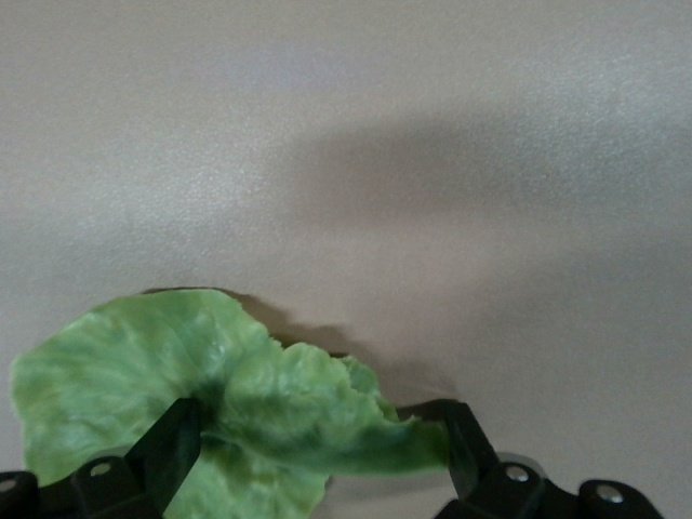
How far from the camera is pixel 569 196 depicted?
13.0cm

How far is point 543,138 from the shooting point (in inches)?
5.01

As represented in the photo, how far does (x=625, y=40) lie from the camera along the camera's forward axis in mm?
122

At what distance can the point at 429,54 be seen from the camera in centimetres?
12.4

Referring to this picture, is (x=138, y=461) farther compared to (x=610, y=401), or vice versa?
(x=610, y=401)

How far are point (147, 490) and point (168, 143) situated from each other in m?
0.10

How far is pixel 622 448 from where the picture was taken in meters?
0.14

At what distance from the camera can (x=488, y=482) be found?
0.10m

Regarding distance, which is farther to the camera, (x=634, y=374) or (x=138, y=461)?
(x=634, y=374)

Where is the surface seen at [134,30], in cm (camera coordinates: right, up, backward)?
(-6.6, 7.1, -12.7)

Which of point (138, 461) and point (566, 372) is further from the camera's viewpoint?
point (566, 372)

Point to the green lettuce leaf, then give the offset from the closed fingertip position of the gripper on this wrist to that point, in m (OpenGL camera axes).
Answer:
[217, 401], offset (-0.033, 0.017, 0.027)

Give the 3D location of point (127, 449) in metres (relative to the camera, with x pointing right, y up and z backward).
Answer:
(-0.075, -0.062, -0.140)

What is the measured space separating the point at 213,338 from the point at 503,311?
0.311ft

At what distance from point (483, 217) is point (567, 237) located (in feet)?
0.09

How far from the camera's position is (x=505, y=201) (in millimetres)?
131

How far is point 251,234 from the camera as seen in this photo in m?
0.14

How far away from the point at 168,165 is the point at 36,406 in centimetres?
9.3
